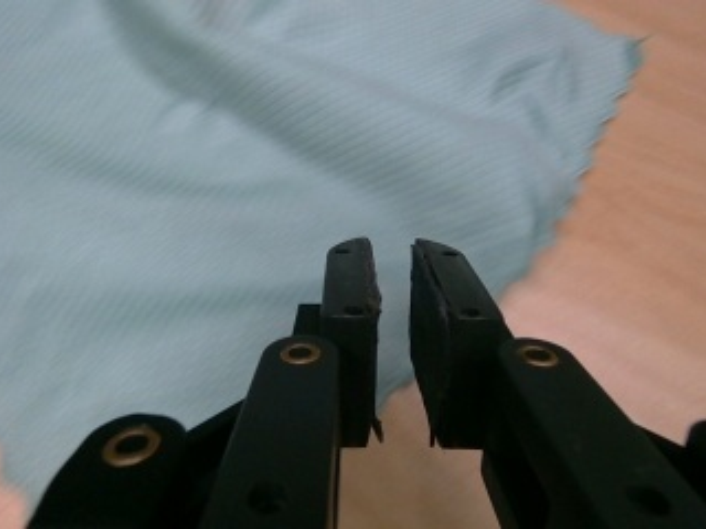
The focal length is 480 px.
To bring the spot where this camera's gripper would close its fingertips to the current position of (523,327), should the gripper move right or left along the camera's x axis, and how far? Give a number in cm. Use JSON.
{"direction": "right", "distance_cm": 4.0}

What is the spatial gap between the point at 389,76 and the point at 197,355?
11.6 centimetres

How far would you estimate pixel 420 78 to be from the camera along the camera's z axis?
173mm

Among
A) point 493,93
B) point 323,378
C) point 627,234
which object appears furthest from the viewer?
point 493,93

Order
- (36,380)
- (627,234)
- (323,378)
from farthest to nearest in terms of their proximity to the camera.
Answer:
(627,234)
(36,380)
(323,378)

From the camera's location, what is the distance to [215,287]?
0.138m

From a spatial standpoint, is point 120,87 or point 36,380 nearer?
point 36,380

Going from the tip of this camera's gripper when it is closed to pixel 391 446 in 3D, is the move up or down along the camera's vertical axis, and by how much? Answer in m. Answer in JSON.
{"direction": "down", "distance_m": 0.040}

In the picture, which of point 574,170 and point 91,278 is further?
point 574,170

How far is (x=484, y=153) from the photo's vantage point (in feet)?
0.526

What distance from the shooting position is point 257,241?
144 mm

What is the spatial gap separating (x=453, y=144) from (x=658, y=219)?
0.069 meters

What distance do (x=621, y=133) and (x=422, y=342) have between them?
0.124m

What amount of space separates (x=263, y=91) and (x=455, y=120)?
0.068m

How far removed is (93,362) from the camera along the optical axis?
0.419 feet

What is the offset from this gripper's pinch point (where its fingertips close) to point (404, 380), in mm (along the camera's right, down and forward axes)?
(5, 23, 11)

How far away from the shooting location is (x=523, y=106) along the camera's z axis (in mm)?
169

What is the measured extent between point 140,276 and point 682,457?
0.429ft

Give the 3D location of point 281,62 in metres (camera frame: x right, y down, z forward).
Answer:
(-0.026, -0.073, 0.173)

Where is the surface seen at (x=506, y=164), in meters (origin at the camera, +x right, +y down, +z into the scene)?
(0.051, -0.033, 0.159)

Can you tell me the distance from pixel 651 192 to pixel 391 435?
11.6 cm

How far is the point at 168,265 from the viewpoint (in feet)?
0.458

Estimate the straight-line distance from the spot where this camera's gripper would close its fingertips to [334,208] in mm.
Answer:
47

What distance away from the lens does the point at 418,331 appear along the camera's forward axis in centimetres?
9.5

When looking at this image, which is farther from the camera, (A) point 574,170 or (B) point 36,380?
(A) point 574,170

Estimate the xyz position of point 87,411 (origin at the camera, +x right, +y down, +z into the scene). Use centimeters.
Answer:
(-6.9, 3.8, 12.3)

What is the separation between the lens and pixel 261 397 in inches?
2.44
